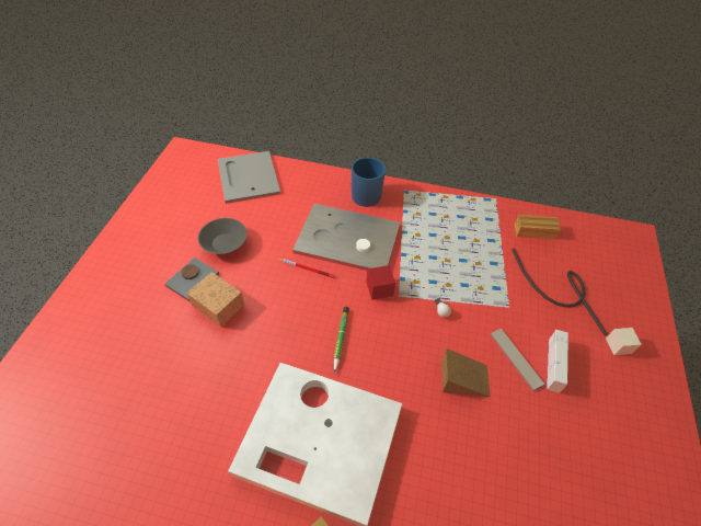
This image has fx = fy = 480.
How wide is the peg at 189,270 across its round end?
1.3 in
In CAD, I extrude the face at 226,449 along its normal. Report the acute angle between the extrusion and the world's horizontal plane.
90°
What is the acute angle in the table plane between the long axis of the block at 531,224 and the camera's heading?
88°
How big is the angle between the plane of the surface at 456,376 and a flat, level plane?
30°
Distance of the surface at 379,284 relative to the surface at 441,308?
4.8 in
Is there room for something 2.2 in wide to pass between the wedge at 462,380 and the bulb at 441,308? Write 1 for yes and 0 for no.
1
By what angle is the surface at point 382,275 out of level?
0°
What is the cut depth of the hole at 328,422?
0.5 in
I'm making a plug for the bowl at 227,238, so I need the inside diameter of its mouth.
3.6 in
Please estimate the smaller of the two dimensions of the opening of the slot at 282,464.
1.3 in
